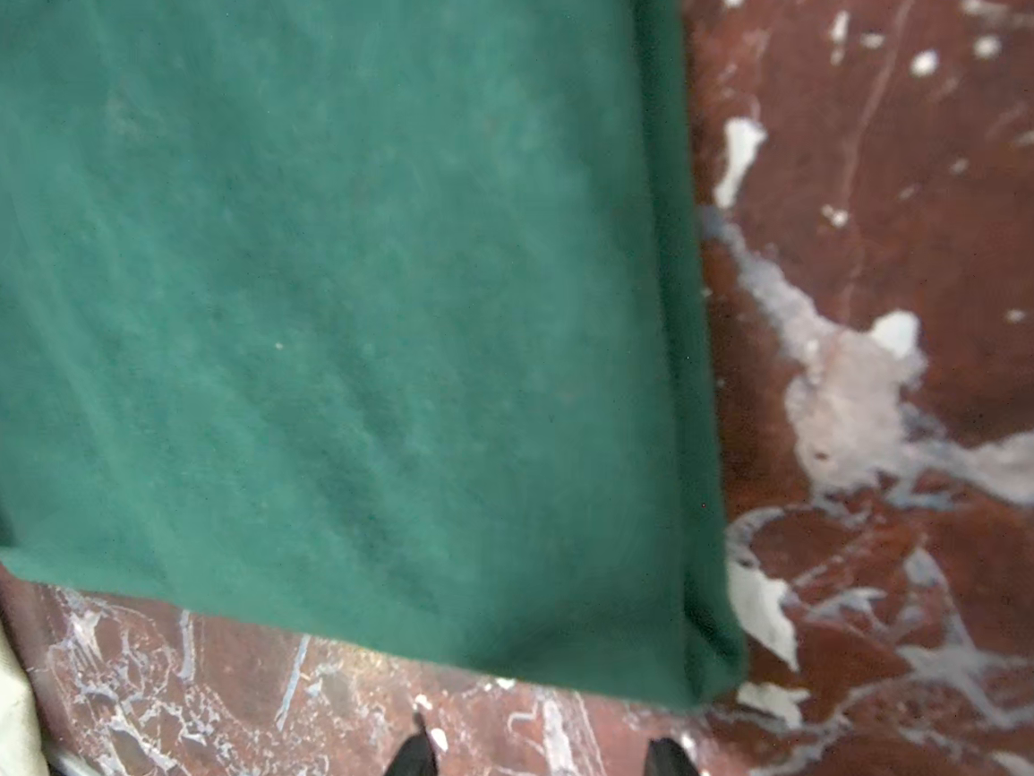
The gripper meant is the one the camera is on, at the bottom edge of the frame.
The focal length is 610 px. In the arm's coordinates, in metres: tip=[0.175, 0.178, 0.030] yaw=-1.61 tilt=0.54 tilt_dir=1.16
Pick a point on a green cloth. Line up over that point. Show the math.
Green cloth: at (247, 155)
Going straight down, the gripper lands at: (583, 675)
Gap right in the image: about -0.049 m
Gap up in the image: about 0.086 m
Image right, in the arm's axes = (cos(yaw), sin(yaw)) = (cos(-1.61), sin(-1.61)) = (-0.039, -0.999)
Image up, in the arm's axes = (-sin(yaw), cos(yaw)) = (0.999, -0.039)
Move = gap right * image right + gap up * image up = -0.049 * (-0.039, -0.999) + 0.086 * (0.999, -0.039) = (0.088, 0.046) m
Goal = tip + move = (0.175, 0.178) + (0.088, 0.046) = (0.263, 0.224) m
Distance to move = sqrt(0.088^2 + 0.046^2) = 0.099 m
Lined up before the move (within 0.02 m)? 0.099 >= 0.02, so no
